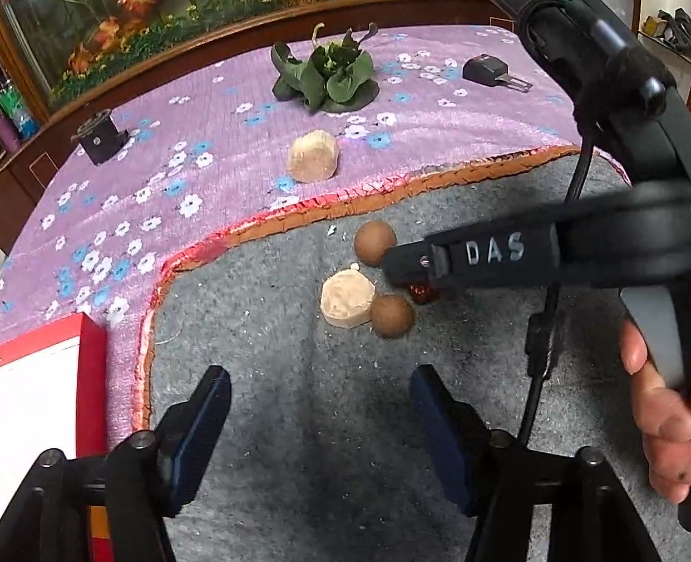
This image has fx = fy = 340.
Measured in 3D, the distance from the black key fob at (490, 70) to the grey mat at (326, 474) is 421 millimeters.
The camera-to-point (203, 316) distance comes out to 191 millimeters.
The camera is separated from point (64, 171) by 393 millimeters.
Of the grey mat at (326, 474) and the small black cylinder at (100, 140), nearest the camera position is the grey mat.
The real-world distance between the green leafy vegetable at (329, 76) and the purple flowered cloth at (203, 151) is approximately 159 millimeters.
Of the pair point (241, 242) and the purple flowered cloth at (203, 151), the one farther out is the purple flowered cloth at (203, 151).
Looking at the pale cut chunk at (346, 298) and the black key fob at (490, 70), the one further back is the black key fob.
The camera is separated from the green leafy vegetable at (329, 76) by 329 millimeters.
